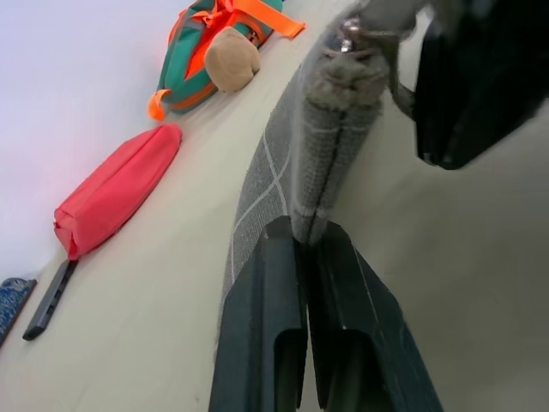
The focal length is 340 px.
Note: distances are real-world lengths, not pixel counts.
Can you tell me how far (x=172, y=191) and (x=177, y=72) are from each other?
0.28 metres

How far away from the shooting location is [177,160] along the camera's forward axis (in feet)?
1.54

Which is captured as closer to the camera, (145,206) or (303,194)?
(303,194)

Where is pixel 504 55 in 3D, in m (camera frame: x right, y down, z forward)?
(0.045, -0.029, 0.064)

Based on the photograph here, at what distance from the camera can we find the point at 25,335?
1.243ft

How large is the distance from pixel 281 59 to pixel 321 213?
1.413ft

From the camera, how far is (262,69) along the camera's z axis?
0.48 metres

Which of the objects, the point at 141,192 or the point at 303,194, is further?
the point at 141,192

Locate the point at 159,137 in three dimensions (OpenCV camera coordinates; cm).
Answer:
(-15.6, -9.6, 46.6)

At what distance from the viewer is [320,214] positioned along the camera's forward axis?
6.9 cm

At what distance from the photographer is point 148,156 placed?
0.45 meters

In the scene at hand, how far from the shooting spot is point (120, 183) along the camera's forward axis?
430mm

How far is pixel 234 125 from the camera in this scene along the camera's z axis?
40.2 cm

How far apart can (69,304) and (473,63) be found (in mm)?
438

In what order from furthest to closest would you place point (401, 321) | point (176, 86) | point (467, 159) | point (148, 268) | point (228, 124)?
1. point (176, 86)
2. point (228, 124)
3. point (148, 268)
4. point (467, 159)
5. point (401, 321)

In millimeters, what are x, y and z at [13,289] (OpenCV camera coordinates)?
(-396, 127, 511)

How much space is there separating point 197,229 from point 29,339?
0.27 metres

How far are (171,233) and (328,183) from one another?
272mm

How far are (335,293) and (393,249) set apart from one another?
3.37 inches

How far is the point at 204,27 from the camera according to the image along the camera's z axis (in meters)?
0.59

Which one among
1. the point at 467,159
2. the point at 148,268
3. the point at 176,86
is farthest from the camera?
the point at 176,86

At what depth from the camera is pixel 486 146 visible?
3.16 inches

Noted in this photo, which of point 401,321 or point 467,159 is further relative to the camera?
point 467,159
